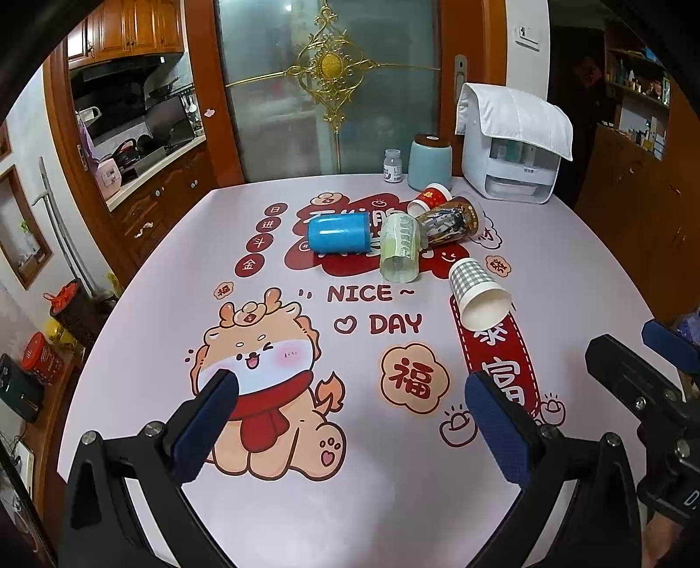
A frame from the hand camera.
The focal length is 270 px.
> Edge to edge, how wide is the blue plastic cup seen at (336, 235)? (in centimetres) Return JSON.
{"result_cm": 6.7}
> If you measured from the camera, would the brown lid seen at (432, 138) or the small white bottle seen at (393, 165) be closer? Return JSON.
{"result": "brown lid"}
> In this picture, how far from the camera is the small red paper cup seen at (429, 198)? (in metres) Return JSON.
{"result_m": 0.478}
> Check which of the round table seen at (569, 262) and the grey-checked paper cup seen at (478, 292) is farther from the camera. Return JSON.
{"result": "round table"}
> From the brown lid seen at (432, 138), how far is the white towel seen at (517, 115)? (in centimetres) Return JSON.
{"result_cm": 22.3}
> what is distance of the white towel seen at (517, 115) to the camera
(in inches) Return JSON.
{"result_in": 16.2}
